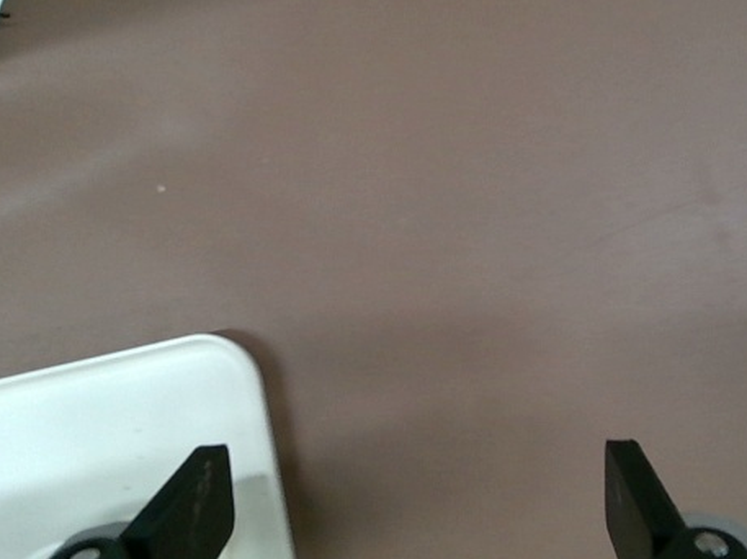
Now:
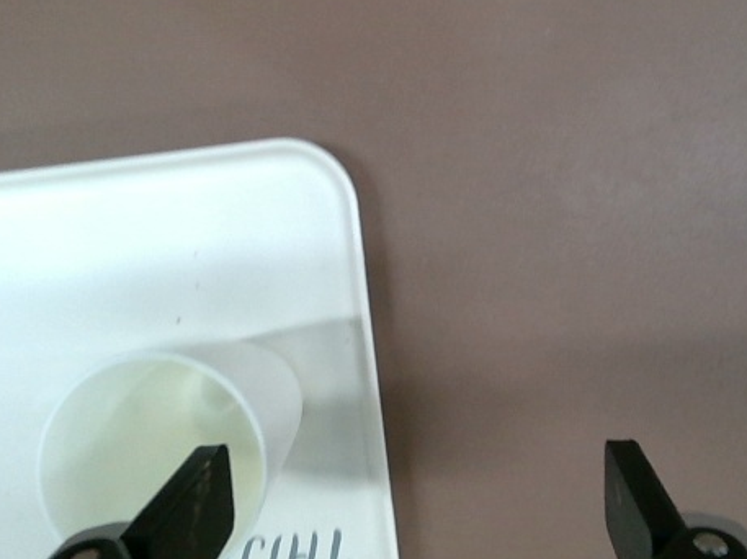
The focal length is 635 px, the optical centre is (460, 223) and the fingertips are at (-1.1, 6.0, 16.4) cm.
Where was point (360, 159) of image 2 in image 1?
[262, 338]
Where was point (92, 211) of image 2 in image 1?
[56, 404]
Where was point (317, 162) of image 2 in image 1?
[225, 349]
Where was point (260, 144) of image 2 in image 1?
[180, 339]
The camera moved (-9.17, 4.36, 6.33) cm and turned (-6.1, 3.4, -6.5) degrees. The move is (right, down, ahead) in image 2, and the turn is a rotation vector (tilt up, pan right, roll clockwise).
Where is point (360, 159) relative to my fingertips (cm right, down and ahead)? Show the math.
Same point in image 1: (262, 338)
Lens distortion: small
With the camera's turn undone = (262, 338) rotated by (6.1, -3.4, 6.5) degrees = (214, 246)
Parallax in x = 214 - 360 = -146 px
Pixels from centre = 214 - 460 = -246 px
Depth = (focal length × move right - pixels from centre × move ahead) / parallax = (635 × (-9.17) - (-246) × 6.33) / (-146) = (-5822.95 - (-1557.18)) / (-146) = -4265.77 / (-146) = 29.2 cm
Right of the camera = (x - centre x) × depth / focal length = (360 - 460) × 29.2 / 635 = -4.6 cm
Down from the camera = (y - centre y) × depth / focal length = (159 - 223) × 29.2 / 635 = -2.9 cm
Offset = (right, down, depth) - fingertips = (-4.6, -2.9, 29.2) - (-1.1, 6.0, 16.4) = (-3.5, -8.9, 12.8) cm
Would closing now pinch that exact spot? no
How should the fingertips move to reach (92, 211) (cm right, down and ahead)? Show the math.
Same point in image 1: (56, 404)
Lens distortion: small
With the camera's turn undone = (56, 404) rotated by (6.1, -3.4, 6.5) degrees = (-4, 289)
Parallax in x = -4 - 92 = -96 px
Pixels from centre = -4 - 460 = -464 px
Depth = (focal length × move right - pixels from centre × move ahead) / parallax = (635 × (-9.17) - (-464) × 6.33) / (-96) = (-5822.95 - (-2937.12)) / (-96) = -2885.83 / (-96) = 30.1 cm
Right of the camera ≈ -17.7 cm
Down from the camera ≈ -0.6 cm
Offset = (right, down, depth) - fingertips = (-17.7, -0.6, 30.1) - (-1.1, 6.0, 16.4) = (-16.6, -6.6, 13.7) cm
Would closing now pinch that exact spot? no
